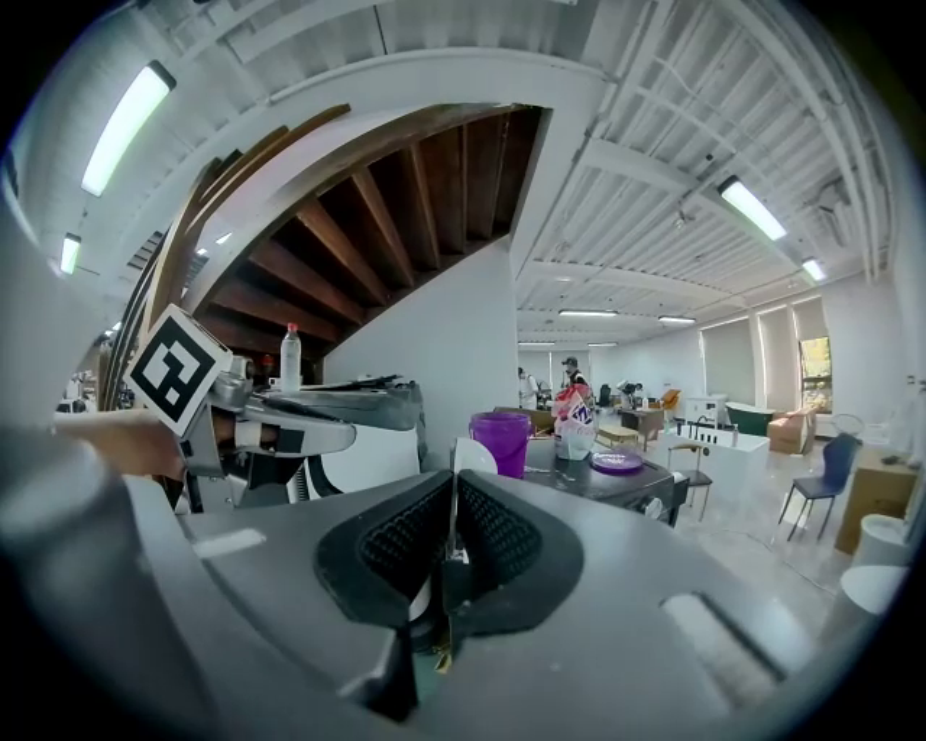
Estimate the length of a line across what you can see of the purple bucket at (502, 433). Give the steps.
True size ≈ 14.1 cm
Opposite edges: (471, 437), (525, 447)
Size in the image = √((525 - 471)² + (447 - 437)²) = 55 px
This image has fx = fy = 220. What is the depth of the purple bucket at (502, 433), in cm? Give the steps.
Depth = focal length · true size / size in the image = 220 · 14.1 / 55 = 56.4 cm
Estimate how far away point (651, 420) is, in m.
3.084
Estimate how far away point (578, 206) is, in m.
1.539
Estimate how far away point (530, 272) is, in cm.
250.2
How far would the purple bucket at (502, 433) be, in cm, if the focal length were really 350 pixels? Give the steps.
Depth = focal length · true size / size in the image = 350 · 14.1 / 55 = 89.7 cm
